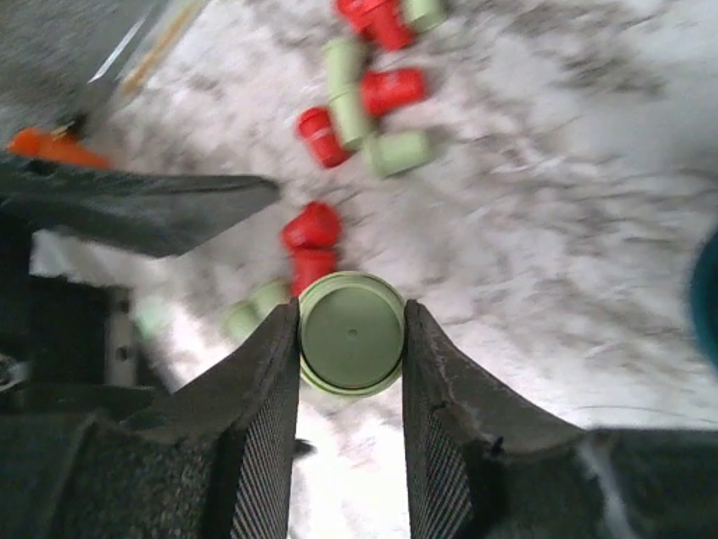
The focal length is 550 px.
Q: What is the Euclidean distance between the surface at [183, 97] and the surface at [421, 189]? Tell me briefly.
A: Roughly 31.8 centimeters in a straight line.
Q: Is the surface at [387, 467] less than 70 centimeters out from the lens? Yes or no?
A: yes
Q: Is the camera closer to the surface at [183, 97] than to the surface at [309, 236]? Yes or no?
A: no
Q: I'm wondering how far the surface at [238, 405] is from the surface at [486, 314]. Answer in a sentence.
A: I get 29.2 centimeters.
